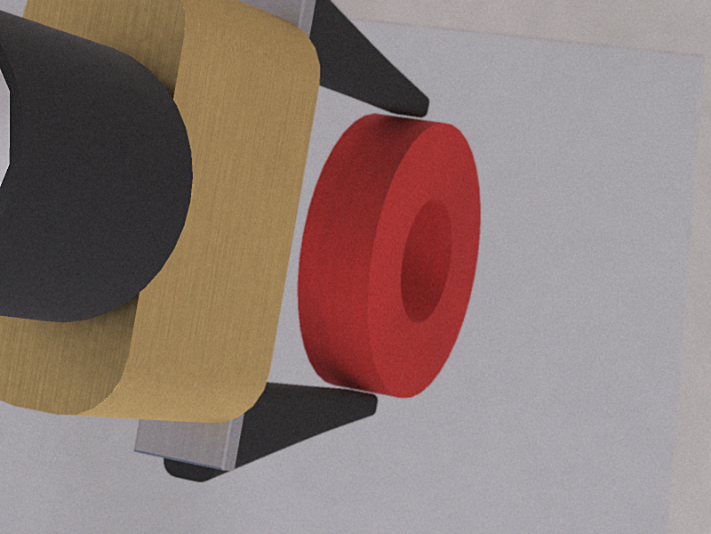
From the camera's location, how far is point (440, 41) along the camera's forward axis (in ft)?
3.245

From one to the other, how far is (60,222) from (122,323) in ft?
0.165

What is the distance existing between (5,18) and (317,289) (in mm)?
186

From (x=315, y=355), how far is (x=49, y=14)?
6.05 inches

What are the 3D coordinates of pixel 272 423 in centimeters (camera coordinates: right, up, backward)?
(-1.9, -3.6, -56.6)

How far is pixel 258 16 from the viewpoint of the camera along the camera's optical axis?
1.680ft

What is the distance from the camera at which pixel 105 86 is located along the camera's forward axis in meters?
0.444

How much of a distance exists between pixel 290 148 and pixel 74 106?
0.101 meters

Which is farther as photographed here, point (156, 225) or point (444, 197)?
point (444, 197)

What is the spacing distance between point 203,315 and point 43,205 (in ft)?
0.274

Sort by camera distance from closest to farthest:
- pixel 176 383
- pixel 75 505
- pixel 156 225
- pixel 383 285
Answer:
1. pixel 156 225
2. pixel 176 383
3. pixel 383 285
4. pixel 75 505

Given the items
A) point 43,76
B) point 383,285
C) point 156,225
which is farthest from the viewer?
point 383,285

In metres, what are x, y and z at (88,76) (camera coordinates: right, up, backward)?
(-0.048, 0.034, -0.440)

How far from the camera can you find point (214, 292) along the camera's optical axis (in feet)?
1.649

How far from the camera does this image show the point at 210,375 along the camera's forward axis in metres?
0.507

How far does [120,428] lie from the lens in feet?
3.110

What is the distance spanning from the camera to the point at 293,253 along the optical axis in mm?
966

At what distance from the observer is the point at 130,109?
1.475 ft

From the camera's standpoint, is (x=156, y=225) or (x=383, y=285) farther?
(x=383, y=285)

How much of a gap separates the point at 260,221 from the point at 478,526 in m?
0.440

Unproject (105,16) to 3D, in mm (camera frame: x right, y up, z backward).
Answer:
(-49, 49, -482)

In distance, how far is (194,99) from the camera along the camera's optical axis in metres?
0.482
